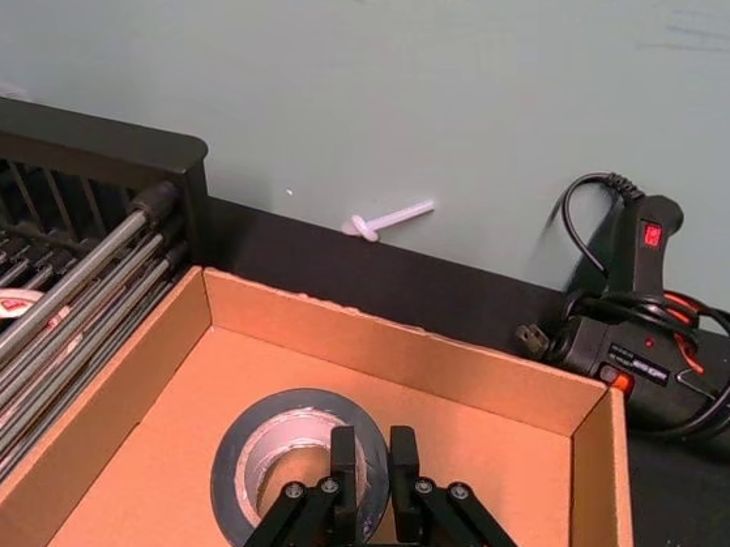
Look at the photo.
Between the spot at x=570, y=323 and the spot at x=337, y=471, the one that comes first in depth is the spot at x=337, y=471.
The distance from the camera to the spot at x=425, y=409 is 10 inches.
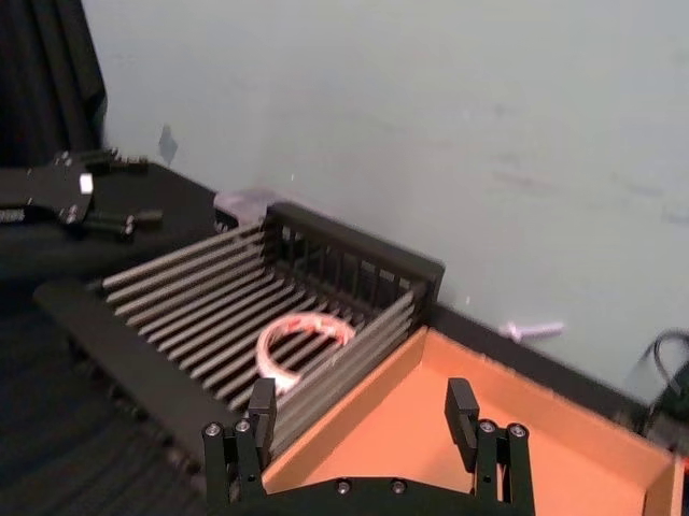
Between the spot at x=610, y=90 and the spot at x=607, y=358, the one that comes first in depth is the spot at x=610, y=90.
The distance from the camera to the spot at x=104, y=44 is 35 inches.
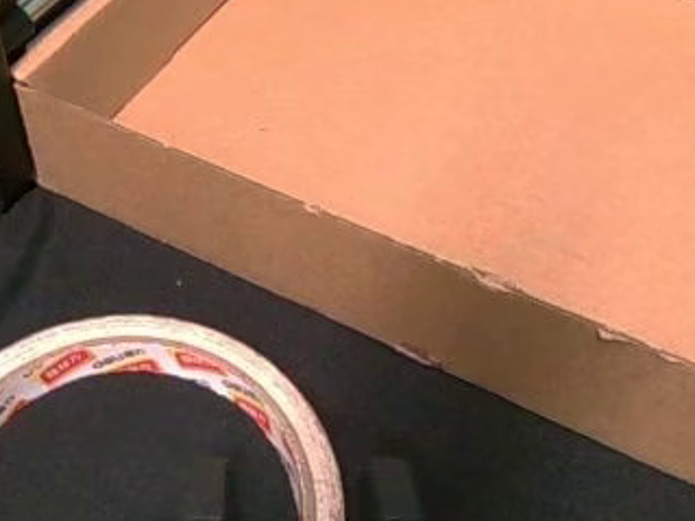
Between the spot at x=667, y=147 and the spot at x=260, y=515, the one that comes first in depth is the spot at x=260, y=515.
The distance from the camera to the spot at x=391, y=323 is 8 inches.
